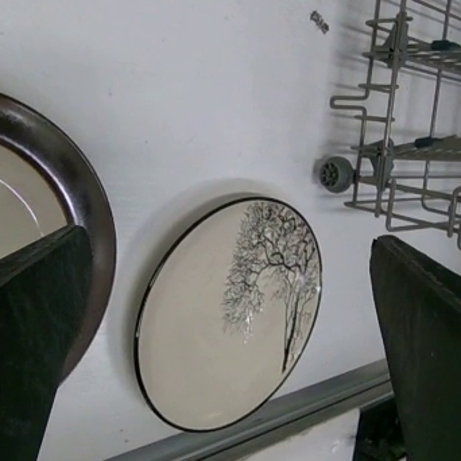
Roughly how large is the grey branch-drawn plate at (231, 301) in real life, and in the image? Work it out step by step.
True size ≈ 21.2 cm
Edge pixels: (172, 425), (283, 203)
Size in the image = sqrt((283 - 172)^2 + (425 - 203)^2) = 248 px
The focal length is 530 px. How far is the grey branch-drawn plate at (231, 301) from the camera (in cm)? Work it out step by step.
Distance = focal length * true size / size in the image = 530 * 21.2 / 248 = 45.3 cm
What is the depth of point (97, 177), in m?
0.347
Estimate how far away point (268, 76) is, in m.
0.471
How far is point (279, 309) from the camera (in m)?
0.525
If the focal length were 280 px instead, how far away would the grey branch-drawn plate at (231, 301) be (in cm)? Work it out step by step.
Distance = focal length * true size / size in the image = 280 * 21.2 / 248 = 23.9 cm
